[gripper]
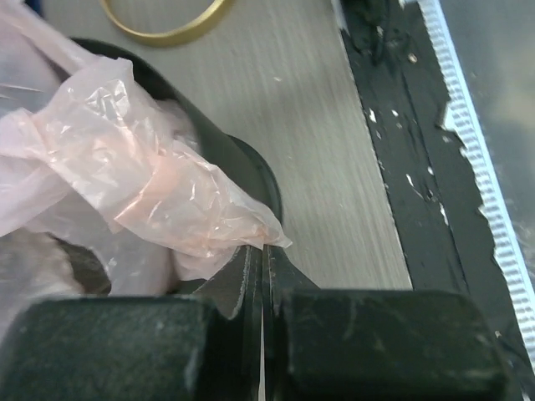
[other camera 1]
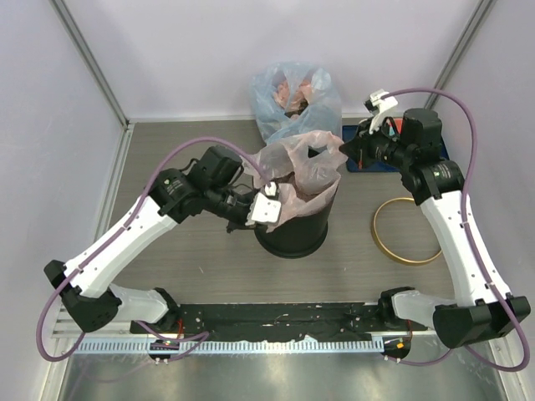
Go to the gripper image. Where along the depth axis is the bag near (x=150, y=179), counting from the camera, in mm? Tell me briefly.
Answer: The camera depth at the bag near (x=150, y=179) is 157 millimetres.
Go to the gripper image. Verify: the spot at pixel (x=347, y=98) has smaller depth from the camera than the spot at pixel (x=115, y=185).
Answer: no
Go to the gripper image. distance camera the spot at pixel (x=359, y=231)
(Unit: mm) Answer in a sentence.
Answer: The range from the camera to the spot at pixel (x=359, y=231) is 417 millimetres.
